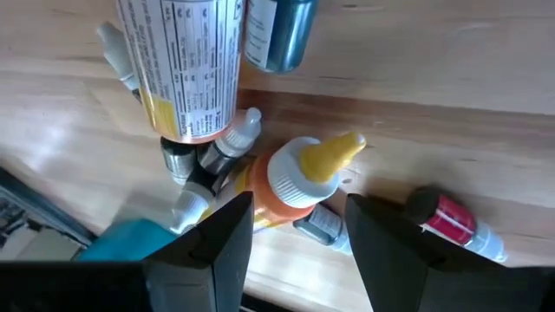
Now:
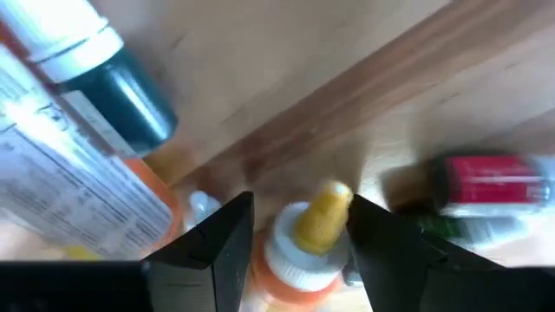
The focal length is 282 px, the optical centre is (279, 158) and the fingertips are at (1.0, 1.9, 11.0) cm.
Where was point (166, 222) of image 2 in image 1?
[229, 120]
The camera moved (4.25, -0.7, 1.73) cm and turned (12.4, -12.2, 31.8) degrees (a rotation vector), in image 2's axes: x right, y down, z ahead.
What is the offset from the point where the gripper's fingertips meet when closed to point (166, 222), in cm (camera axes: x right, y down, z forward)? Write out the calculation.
Match in image 1: (229, 120)
Lens distortion: small
With the camera's turn undone = (229, 120) rotated by (-12.4, 12.2, -31.8) degrees = (291, 194)
Disparity in x = 291 − 166 = 125 px
Pixels from centre = 291 − 279 = 12 px
Depth = (focal length × move right − pixels from centre × move ahead) ÷ disparity = (282 × 4.25 − 12 × 1.73) ÷ 125 = (1198.5 − 20.76) ÷ 125 = 1177.74 ÷ 125 = 9.4 cm
Right of the camera = (x − centre x) × depth ÷ focal length = (166 − 279) × 9.4 ÷ 282 = -3.8 cm
Down from the camera = (y − centre y) × depth ÷ focal length = (222 − 158) × 9.4 ÷ 282 = 2.1 cm
Offset = (right, down, depth) − fingertips = (-3.8, 2.1, 9.4) − (1.0, 1.9, 11.0) = (-4.8, 0.2, -1.6) cm
Between the fingers? maybe
